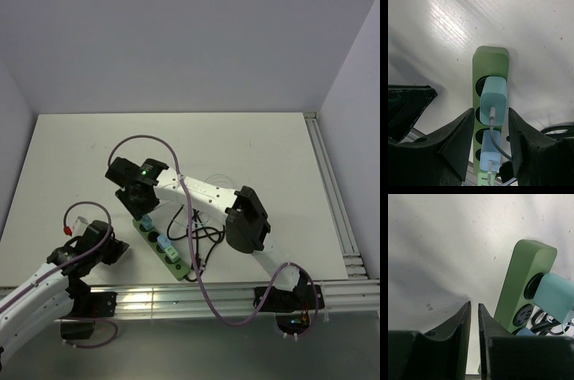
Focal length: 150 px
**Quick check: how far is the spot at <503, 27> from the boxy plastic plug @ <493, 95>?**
0.094 m

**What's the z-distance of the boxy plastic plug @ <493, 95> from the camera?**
0.154 m

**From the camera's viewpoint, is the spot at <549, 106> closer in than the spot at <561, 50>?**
No

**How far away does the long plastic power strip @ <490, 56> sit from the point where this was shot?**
0.183 m

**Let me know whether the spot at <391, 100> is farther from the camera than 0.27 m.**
No

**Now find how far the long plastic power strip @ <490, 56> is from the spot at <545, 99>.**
0.117 m

